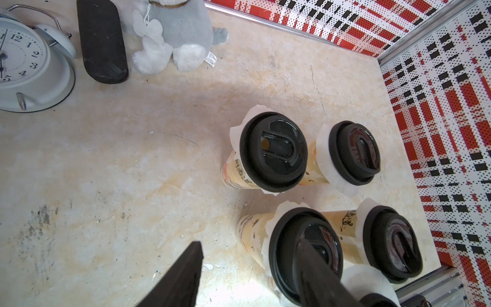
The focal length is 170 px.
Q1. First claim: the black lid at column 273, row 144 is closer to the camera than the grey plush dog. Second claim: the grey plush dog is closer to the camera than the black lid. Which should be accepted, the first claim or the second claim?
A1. the first claim

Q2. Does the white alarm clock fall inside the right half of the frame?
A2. no

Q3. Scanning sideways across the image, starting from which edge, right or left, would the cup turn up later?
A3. left

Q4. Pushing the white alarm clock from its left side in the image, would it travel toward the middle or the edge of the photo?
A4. the middle

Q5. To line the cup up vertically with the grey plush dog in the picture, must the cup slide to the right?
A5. no

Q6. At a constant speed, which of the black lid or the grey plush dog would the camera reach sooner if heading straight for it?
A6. the black lid

